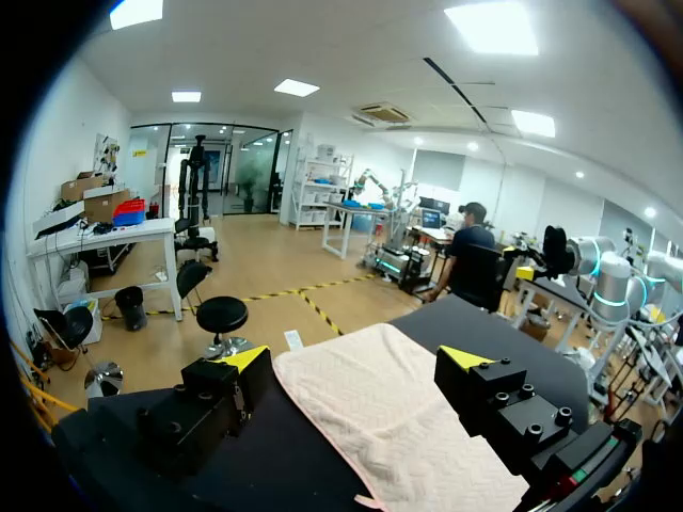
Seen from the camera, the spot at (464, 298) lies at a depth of 1.69 m.
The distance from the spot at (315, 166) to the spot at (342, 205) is 1.26 m.
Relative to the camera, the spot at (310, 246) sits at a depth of 3.30 m.
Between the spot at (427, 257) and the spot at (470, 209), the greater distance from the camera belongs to the spot at (427, 257).
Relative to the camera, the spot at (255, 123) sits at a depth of 3.64 m.
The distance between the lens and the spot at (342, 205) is 3.03 m.
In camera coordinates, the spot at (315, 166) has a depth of 3.73 m.
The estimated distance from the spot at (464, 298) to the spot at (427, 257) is 1.10 m.
